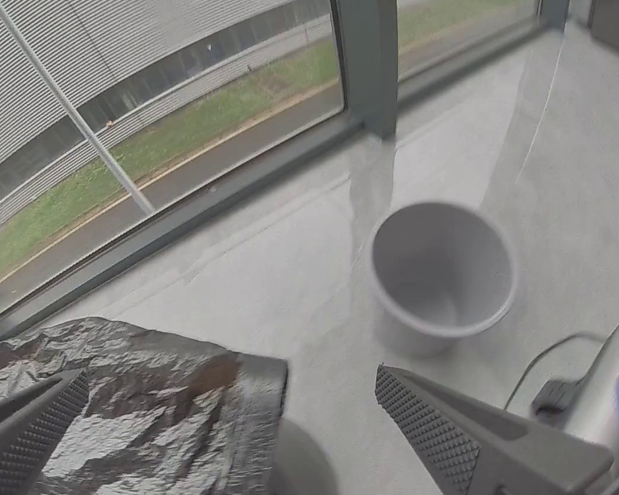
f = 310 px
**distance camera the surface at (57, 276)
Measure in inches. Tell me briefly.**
26.3 inches or so.

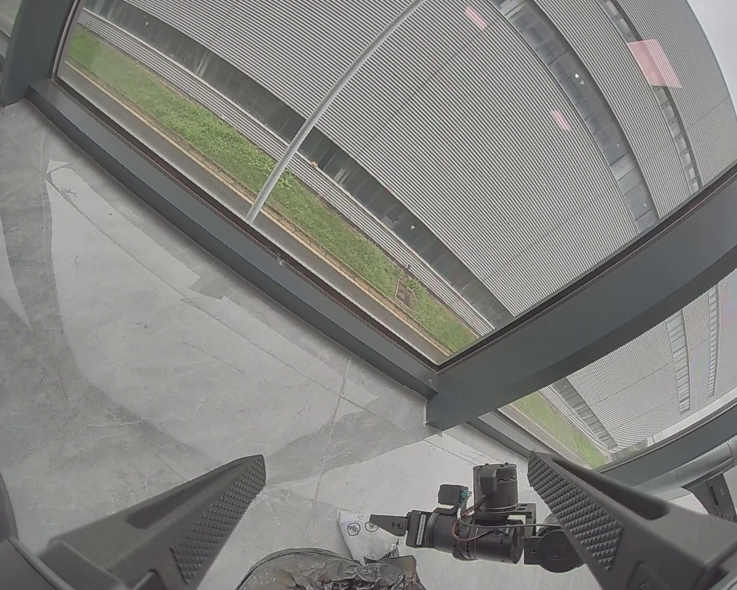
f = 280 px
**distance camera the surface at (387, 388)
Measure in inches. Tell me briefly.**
24.2 inches or so.

